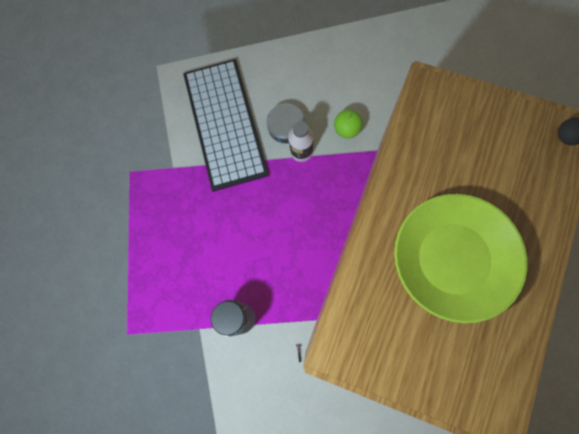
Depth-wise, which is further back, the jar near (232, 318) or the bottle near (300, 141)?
The bottle is further away.
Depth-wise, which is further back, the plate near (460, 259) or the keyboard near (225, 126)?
The keyboard is further away.
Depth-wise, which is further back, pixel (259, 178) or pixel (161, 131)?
Pixel (161, 131) is further away.
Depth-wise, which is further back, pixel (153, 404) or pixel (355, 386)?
Pixel (153, 404) is further away.
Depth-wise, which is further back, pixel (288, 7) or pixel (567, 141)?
Pixel (288, 7) is further away.
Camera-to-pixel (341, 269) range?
I'd estimate 60.4 cm.
